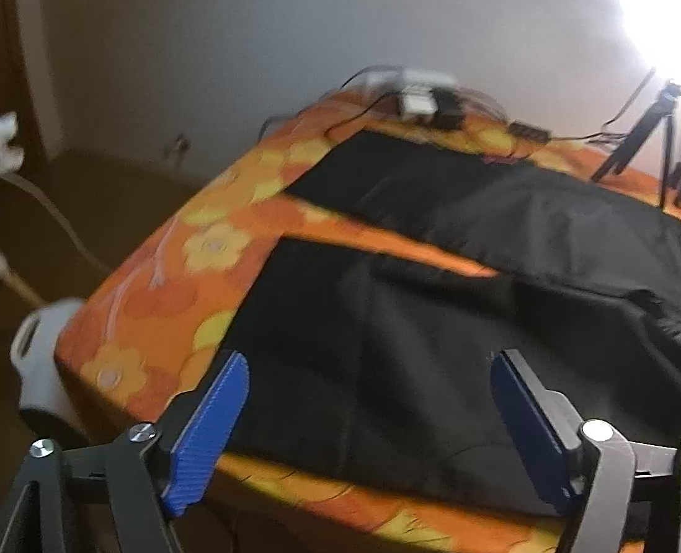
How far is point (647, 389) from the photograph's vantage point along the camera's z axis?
194 millimetres

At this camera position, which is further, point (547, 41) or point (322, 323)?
point (547, 41)

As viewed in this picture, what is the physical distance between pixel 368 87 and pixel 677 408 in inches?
22.71

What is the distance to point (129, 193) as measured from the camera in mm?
944

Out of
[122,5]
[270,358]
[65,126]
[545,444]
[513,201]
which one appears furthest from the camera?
[65,126]

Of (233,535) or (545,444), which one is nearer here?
(545,444)

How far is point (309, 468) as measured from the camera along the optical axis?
0.624 ft

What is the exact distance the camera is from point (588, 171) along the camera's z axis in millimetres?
452

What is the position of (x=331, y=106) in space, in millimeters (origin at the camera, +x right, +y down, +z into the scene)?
(-18, -274, 572)

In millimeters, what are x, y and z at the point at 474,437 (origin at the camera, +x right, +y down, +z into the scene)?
(76, 95, 198)

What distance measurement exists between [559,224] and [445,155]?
0.544 ft

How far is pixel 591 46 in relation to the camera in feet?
1.344

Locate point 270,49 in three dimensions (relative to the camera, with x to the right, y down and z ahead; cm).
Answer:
(-14.4, -43.3, 63.1)

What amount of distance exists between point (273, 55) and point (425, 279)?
587 millimetres

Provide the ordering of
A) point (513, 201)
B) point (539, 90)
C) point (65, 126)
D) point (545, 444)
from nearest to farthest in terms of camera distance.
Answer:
1. point (545, 444)
2. point (513, 201)
3. point (539, 90)
4. point (65, 126)

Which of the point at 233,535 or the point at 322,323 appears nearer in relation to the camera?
the point at 322,323

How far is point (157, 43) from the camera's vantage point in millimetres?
703

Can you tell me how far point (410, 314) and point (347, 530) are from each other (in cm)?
15.1

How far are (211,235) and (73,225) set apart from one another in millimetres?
835

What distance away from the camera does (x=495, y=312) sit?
0.855 feet

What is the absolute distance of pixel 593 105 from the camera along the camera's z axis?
1.543 feet

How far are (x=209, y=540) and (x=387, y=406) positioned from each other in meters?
0.397

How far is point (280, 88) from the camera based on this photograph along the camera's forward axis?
2.235ft
